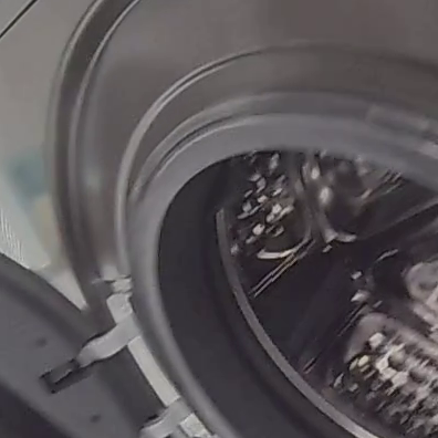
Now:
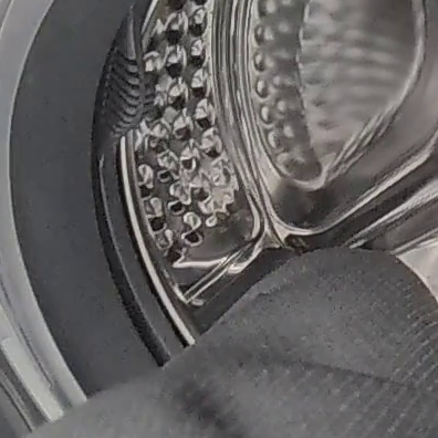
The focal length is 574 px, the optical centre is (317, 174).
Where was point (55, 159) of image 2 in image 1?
[179, 230]
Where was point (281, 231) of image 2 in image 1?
[328, 237]
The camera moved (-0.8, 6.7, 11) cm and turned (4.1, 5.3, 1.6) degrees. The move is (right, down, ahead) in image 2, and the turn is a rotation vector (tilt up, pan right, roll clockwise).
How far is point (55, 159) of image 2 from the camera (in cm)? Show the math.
Match in image 1: (179, 230)
Lens distortion: too large to triangulate
Depth ≈ 22.1 cm
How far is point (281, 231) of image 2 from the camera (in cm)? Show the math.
Match in image 1: (328, 237)
Lens distortion: small
Corrected for the turn = (328, 237) rotated by (-4.1, -5.3, -1.6) degrees = (277, 280)
Shift in y = 280 - 231 = 49 px
Pixels from centre = 280 - 174 = 106 px
Depth = (focal length · move down - pixels from centre · move ahead) / shift = (574 · 6.7 - 106 · 11) / 49 = (3845.8 - 1166) / 49 = 2679.8 / 49 = 54.7 cm
